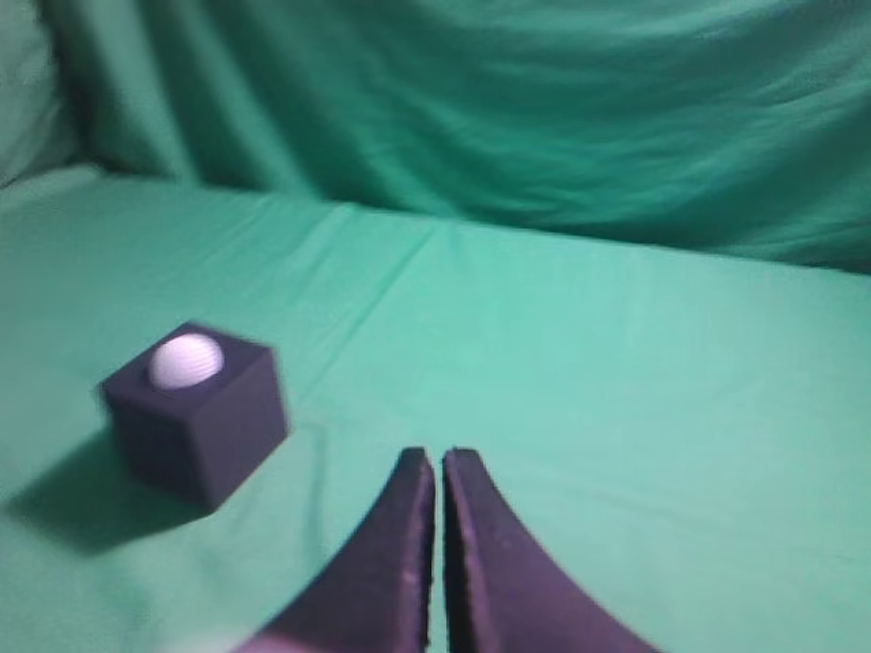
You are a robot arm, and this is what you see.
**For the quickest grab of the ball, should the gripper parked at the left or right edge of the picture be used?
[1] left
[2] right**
1

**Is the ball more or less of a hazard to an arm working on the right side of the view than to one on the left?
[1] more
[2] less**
2

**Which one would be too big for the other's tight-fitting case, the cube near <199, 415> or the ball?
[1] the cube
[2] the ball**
1

